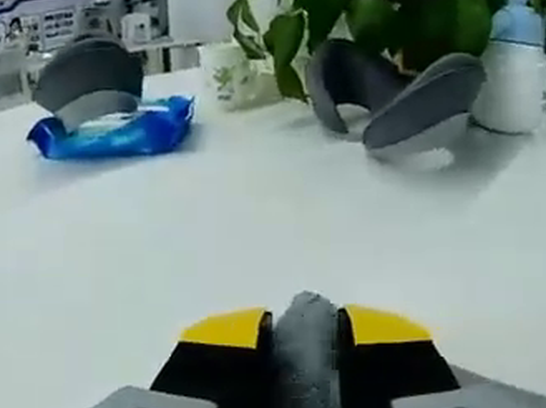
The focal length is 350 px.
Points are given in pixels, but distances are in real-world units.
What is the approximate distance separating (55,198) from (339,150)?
0.23 metres

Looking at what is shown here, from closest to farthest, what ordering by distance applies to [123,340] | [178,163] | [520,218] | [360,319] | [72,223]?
1. [360,319]
2. [123,340]
3. [520,218]
4. [72,223]
5. [178,163]

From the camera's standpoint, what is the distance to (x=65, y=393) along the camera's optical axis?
96 mm

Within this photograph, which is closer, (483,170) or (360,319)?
(360,319)

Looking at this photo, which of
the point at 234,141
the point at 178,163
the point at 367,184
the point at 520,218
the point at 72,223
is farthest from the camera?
the point at 234,141

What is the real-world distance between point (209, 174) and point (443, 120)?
174mm

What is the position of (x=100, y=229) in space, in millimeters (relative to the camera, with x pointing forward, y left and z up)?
(193, 103, -18)

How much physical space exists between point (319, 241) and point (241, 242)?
40 millimetres

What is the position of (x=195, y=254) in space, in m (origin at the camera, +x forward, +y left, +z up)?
(0.172, 0.039, -0.026)

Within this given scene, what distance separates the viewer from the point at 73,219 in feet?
0.66

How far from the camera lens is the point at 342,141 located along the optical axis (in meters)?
0.31

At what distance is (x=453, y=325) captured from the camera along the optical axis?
117mm

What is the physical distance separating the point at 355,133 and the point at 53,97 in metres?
0.29

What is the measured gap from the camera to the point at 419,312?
0.418 feet

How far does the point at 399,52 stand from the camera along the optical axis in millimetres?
294

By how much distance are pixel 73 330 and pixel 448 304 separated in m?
0.15

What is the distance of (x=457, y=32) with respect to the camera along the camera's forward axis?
0.23 m

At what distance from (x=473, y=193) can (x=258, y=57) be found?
0.880 ft

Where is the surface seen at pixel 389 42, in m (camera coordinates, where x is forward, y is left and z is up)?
(0.284, -0.104, 0.146)

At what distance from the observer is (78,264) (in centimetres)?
16.3

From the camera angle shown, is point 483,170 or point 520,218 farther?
point 483,170

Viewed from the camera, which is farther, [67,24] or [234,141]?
[67,24]

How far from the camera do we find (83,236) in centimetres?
18.6
